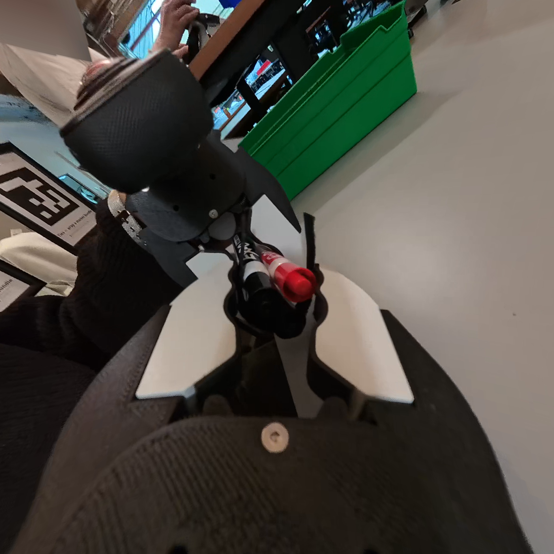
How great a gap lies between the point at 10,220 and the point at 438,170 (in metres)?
3.90

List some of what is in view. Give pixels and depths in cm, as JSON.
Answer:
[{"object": "grey tabletop", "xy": [449, 239], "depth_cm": 18.1}, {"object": "red cap", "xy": [295, 283], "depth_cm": 11.3}, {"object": "green bin", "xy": [344, 105], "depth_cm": 33.2}]

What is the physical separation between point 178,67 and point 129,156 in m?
0.03

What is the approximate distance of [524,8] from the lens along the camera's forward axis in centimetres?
28.9

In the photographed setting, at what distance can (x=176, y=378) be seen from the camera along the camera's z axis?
0.07m

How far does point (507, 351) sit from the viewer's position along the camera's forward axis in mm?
125

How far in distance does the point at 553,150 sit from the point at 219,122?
439.8 cm

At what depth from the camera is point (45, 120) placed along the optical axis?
13.907ft

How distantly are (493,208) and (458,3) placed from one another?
0.55 meters

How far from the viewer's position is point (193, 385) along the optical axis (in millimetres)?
64

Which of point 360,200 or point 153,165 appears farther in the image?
point 360,200

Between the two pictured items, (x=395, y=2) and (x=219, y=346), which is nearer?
(x=219, y=346)

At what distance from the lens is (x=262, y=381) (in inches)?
10.07

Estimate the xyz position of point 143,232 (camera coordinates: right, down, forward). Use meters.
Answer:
(-0.086, -0.029, 0.150)

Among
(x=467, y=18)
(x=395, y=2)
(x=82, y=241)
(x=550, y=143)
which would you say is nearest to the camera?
(x=550, y=143)

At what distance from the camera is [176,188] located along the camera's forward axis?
14.5cm

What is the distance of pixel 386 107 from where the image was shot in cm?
34.5

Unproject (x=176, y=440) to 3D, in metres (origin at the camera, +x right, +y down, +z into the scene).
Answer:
(-0.022, 0.035, 0.050)
